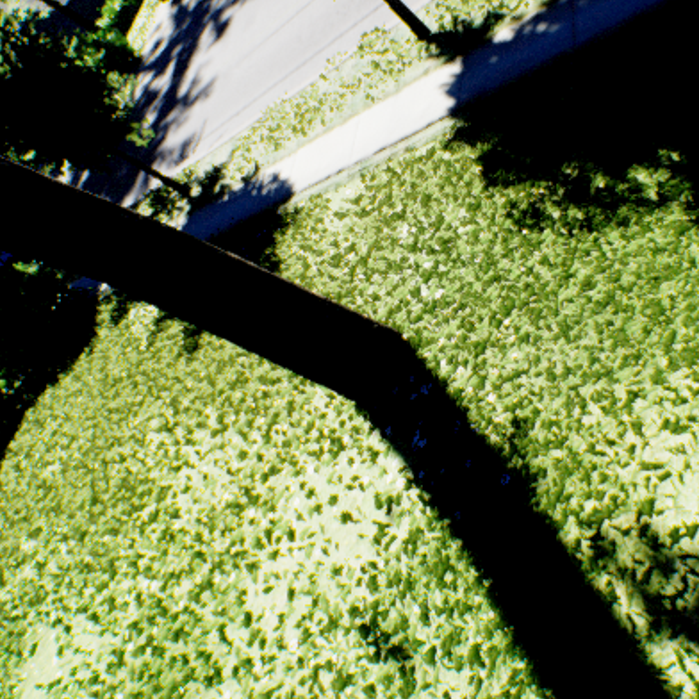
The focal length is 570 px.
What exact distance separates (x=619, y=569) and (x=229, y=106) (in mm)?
15131

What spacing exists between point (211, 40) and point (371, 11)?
11333mm

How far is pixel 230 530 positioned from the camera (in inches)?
265

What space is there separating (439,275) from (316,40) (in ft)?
30.5

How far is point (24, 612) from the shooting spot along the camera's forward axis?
31.3ft

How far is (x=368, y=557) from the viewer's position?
5.10m

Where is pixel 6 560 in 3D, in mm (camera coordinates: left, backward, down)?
(5562, -11149, 3357)

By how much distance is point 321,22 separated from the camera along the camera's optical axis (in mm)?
12762

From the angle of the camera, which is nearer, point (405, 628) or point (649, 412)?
point (649, 412)

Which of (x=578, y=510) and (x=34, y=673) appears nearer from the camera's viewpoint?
(x=578, y=510)

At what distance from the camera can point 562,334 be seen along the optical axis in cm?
452

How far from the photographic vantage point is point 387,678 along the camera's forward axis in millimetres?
4343

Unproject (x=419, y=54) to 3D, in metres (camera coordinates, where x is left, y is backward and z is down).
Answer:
(-1.13, -8.62, -4.81)

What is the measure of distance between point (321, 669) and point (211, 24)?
2248 centimetres

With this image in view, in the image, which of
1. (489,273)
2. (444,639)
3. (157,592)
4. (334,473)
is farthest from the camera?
(157,592)

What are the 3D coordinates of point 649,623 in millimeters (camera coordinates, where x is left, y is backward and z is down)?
(-1644, -3145, 1466)

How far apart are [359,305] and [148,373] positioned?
17.7 feet

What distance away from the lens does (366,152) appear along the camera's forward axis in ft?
28.7

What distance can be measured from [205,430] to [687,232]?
21.5ft

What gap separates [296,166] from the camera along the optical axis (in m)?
10.4

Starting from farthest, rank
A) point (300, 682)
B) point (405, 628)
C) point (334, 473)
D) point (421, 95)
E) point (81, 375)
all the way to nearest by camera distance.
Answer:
point (81, 375) → point (421, 95) → point (334, 473) → point (300, 682) → point (405, 628)

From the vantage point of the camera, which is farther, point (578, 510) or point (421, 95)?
point (421, 95)

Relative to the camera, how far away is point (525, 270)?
520 centimetres
